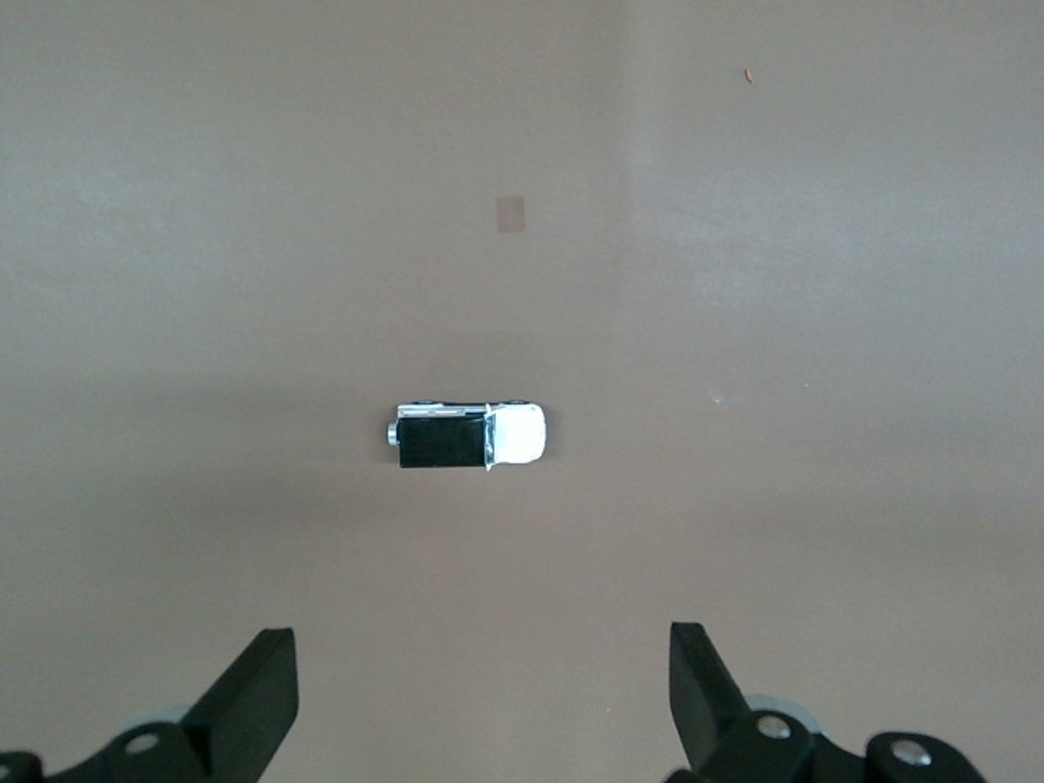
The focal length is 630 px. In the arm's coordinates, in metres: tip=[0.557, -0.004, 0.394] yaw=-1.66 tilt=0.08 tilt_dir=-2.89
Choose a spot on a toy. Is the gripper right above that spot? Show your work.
Toy: pixel (468, 434)
Where the gripper would land: (502, 394)
Offset right in the image ≈ -0.029 m
Offset up in the image ≈ -0.028 m
Image right, in the arm's axes = (cos(yaw), sin(yaw)) = (cos(-1.66), sin(-1.66)) = (-0.089, -0.996)
Image up, in the arm's axes = (-sin(yaw), cos(yaw)) = (0.996, -0.089)
Move = offset right × image right + offset up × image up = -0.029 × (-0.089, -0.996) + (-0.028) × (0.996, -0.089) = (-0.025, 0.031) m
Goal = tip + move = (0.557, -0.004) + (-0.025, 0.031) = (0.532, 0.027) m
Distance to move = √((-0.025)² + 0.031²) = 0.040 m
Lined up (within 0.02 m)? 0.040 ≥ 0.02, so no
